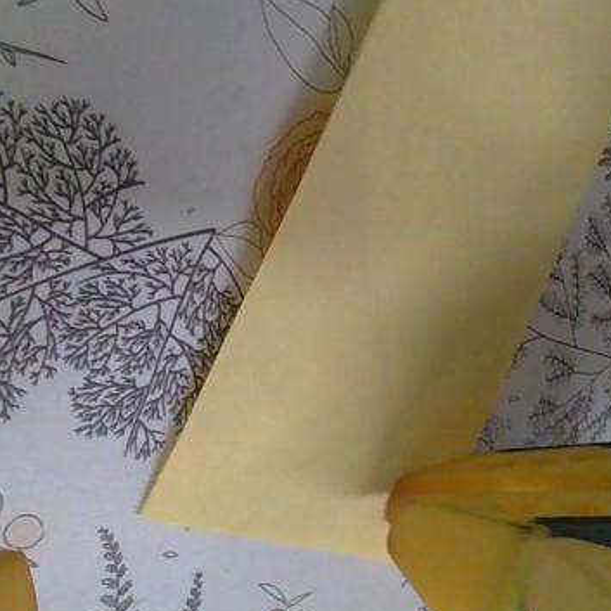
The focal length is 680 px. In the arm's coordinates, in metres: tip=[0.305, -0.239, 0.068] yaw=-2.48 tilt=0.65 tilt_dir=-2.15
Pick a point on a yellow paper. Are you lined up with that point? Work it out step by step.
Yellow paper: at (359, 373)
Going straight down, the gripper lands at: (126, 454)
Offset right in the image ≈ 0.061 m
Offset up in the image ≈ 0.006 m
Image right, in the arm's axes = (cos(yaw), sin(yaw)) = (cos(-2.48), sin(-2.48)) = (-0.789, -0.614)
Image up, in the arm's axes = (-sin(yaw), cos(yaw)) = (0.614, -0.789)
Move = offset right × image right + offset up × image up = 0.061 × (-0.789, -0.614) + 0.006 × (0.614, -0.789) = (-0.044, -0.042) m
New position = tip + move = (0.305, -0.239) + (-0.044, -0.042) = (0.261, -0.281) m
Distance to move = √((-0.044)² + (-0.042)²) = 0.061 m
Lined up (within 0.02 m)? 0.061 ≥ 0.02, so no
